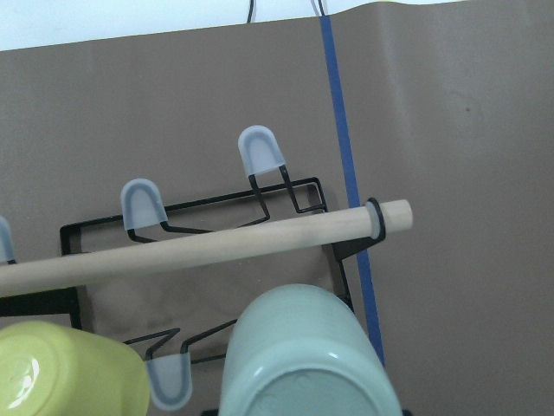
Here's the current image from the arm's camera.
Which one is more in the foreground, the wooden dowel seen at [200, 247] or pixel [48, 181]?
The wooden dowel seen at [200, 247].
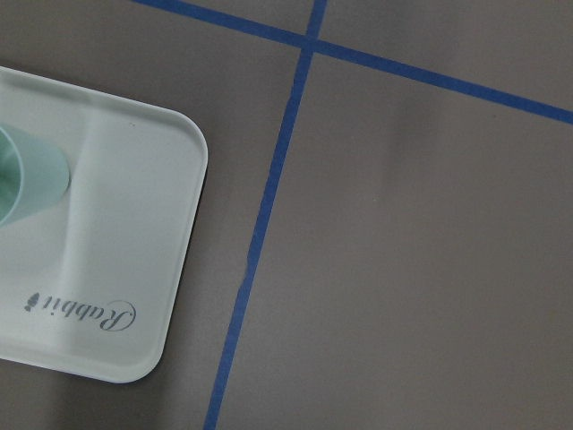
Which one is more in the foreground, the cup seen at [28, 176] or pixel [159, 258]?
The cup seen at [28, 176].
